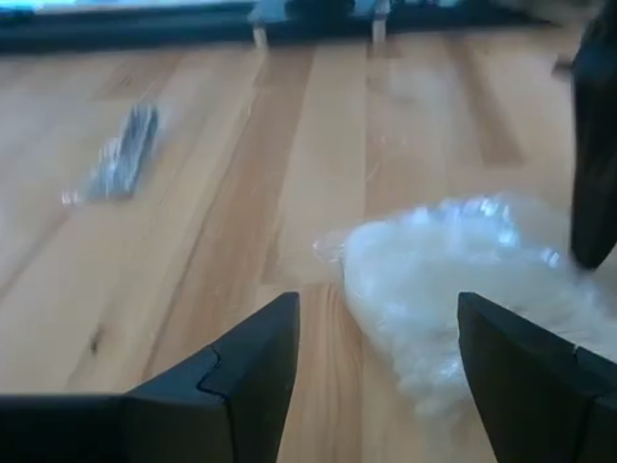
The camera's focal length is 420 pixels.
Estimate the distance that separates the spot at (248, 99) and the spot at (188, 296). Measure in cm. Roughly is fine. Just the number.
18

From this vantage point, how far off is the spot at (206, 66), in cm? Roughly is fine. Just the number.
37

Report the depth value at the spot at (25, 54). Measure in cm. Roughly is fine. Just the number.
44

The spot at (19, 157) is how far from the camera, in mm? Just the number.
285

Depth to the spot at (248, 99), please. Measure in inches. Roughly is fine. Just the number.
12

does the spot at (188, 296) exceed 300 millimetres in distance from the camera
no

